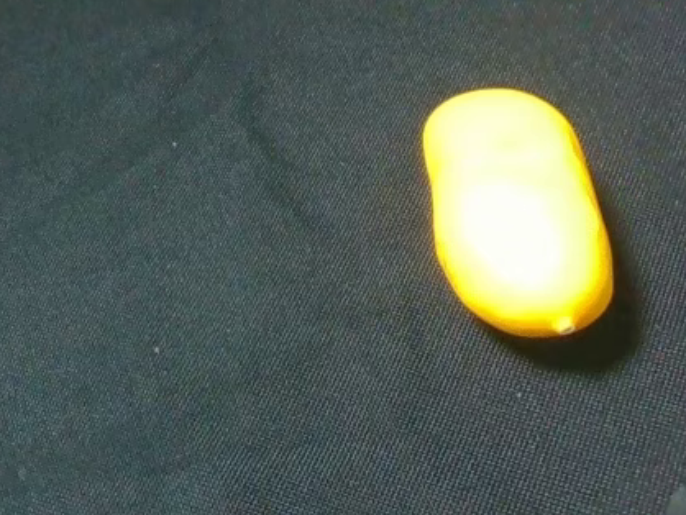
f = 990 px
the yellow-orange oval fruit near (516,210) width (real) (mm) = 59
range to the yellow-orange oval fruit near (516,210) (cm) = 36
